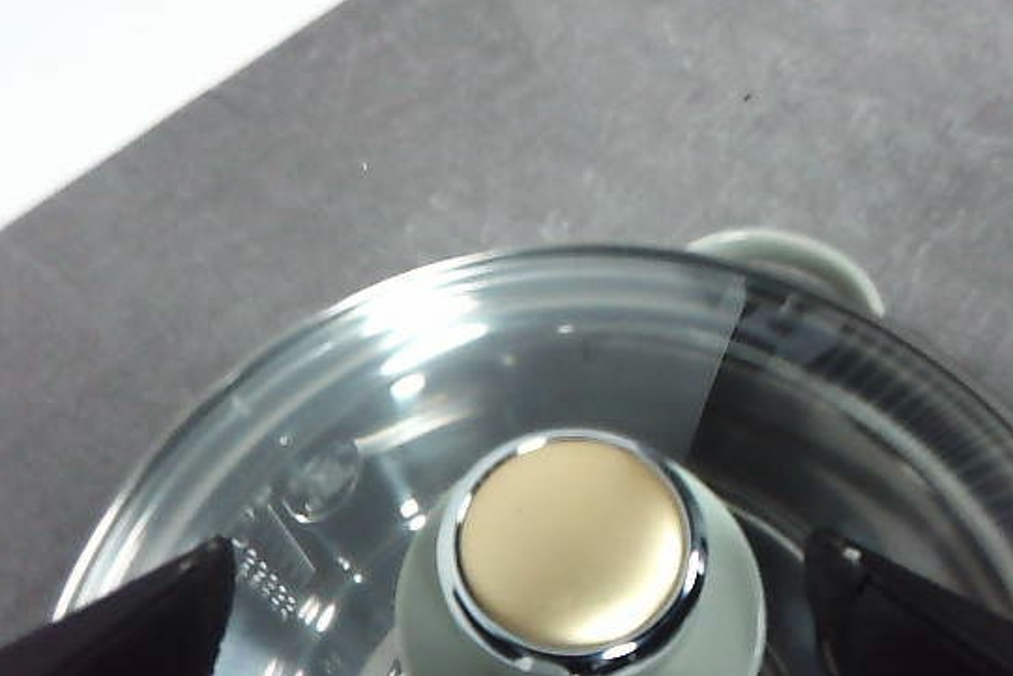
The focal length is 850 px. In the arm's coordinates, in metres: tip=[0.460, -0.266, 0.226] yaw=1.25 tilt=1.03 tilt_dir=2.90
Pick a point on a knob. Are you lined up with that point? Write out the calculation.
Knob: at (573, 558)
Spot straight below the gripper: (529, 591)
Error right in the image: about 0.007 m
Error up in the image: about 0.005 m
Image right, in the arm's axes = (cos(yaw), sin(yaw)) = (cos(1.25), sin(1.25)) = (0.315, 0.949)
Image up, in the arm's axes = (-sin(yaw), cos(yaw)) = (-0.949, 0.315)
Move = error right * image right + error up * image up = 0.007 * (0.315, 0.949) + 0.005 * (-0.949, 0.315) = (-0.003, 0.008) m
New position = tip + move = (0.460, -0.266) + (-0.003, 0.008) = (0.457, -0.258) m
Length of the move = sqrt((-0.003)^2 + 0.008^2) = 0.009 m
Lined up (within 0.02 m)? 0.009 < 0.02, so yes
